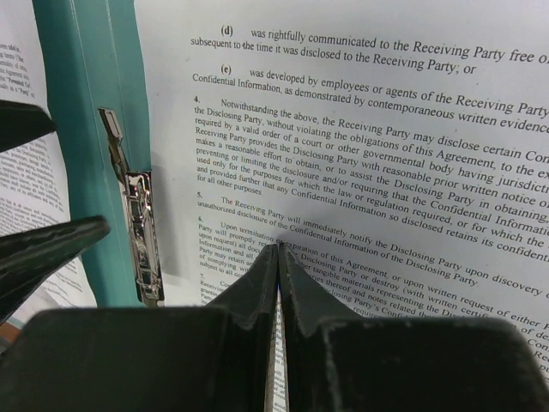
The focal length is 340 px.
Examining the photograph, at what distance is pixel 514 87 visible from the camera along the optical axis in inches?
3.58

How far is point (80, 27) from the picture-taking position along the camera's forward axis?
0.14 m

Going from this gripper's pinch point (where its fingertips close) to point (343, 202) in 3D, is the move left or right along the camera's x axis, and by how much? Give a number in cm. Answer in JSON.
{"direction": "right", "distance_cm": 2.5}

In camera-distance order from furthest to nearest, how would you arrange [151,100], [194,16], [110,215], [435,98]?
1. [110,215]
2. [151,100]
3. [194,16]
4. [435,98]

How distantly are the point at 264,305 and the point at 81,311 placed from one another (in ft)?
0.18

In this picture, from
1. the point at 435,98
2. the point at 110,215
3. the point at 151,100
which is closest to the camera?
the point at 435,98

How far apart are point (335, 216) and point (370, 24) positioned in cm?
6.6

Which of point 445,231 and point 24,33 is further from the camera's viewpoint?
point 24,33

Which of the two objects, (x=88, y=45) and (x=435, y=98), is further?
(x=88, y=45)

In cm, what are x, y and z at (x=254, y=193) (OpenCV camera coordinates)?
(-1.1, -0.7, 14.1)

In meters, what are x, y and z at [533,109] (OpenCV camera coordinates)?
(0.069, -0.028, 0.091)

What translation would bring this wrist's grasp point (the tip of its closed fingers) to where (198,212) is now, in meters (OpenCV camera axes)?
(-0.037, -0.017, 0.008)

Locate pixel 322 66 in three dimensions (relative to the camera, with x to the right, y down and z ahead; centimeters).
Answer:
(1.4, -4.7, 11.0)

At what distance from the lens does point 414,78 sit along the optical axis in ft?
0.33

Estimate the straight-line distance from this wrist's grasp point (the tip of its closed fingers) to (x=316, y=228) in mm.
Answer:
24

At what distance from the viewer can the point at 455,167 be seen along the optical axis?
0.10 meters

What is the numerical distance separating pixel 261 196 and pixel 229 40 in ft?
0.19

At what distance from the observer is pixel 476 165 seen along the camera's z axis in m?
0.10

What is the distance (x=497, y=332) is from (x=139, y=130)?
0.16 metres

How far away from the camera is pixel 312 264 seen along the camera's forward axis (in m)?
0.14

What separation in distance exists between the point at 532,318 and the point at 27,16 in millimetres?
242

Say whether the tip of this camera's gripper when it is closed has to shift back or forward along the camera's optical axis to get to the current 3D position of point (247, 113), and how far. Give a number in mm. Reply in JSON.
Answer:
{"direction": "back", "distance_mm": 21}

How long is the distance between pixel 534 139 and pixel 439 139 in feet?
0.08

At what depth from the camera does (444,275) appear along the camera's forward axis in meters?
0.12

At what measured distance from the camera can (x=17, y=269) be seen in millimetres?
109

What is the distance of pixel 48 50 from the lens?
0.517 ft

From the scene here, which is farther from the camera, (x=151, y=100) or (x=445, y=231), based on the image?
(x=151, y=100)
